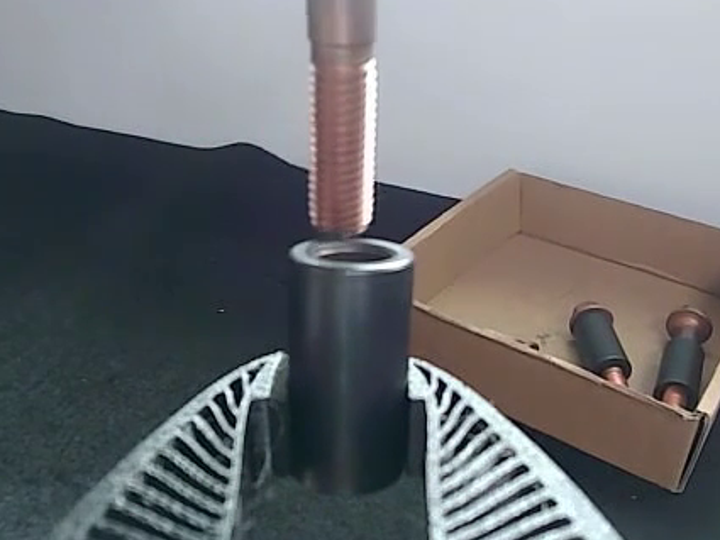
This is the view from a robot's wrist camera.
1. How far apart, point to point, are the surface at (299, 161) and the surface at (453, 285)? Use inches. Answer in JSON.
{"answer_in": 7.0}
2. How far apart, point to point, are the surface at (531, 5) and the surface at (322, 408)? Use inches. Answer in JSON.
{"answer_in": 14.7}
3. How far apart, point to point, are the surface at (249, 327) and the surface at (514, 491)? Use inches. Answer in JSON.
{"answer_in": 11.6}
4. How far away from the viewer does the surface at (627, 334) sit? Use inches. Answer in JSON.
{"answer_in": 14.9}
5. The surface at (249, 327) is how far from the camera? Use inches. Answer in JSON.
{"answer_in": 15.1}
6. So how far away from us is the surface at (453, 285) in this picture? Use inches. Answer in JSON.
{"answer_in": 16.4}
